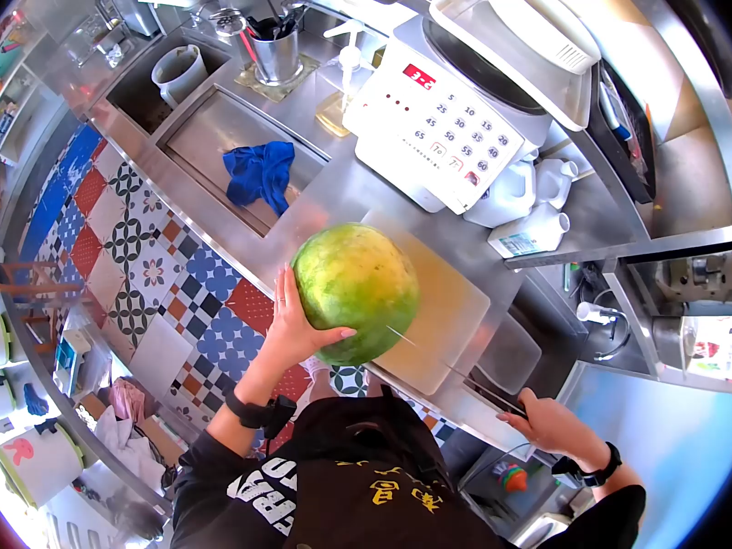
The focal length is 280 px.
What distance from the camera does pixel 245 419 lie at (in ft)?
1.017

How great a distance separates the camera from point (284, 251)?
60.2cm

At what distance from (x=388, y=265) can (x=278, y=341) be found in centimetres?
18.9

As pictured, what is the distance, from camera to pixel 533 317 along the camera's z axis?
0.924m

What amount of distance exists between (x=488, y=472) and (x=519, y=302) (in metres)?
1.273

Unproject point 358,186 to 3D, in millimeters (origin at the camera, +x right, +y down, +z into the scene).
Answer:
(-19, -253, 785)

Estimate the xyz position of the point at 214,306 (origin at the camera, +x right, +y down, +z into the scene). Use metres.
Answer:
(-0.812, 0.178, 1.354)

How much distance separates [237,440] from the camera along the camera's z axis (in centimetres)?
30.2

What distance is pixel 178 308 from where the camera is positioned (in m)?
1.311

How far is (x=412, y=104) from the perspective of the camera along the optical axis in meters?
0.290

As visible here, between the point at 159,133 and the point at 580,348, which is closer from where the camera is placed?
the point at 159,133

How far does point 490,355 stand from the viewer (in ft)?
2.957

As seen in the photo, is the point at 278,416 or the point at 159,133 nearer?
the point at 278,416

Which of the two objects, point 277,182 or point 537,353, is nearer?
point 277,182

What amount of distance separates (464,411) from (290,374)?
1028 millimetres

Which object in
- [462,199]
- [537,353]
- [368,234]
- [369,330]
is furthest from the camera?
[537,353]

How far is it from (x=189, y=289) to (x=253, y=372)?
129.8 cm

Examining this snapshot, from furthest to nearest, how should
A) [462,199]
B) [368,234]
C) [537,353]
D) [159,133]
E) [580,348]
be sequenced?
1. [537,353]
2. [580,348]
3. [159,133]
4. [368,234]
5. [462,199]

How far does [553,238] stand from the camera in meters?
0.489

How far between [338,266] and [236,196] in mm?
401

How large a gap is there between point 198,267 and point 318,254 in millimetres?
1260

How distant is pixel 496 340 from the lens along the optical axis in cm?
89.0

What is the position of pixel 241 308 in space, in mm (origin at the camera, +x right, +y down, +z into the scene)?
(-645, 181, 1349)
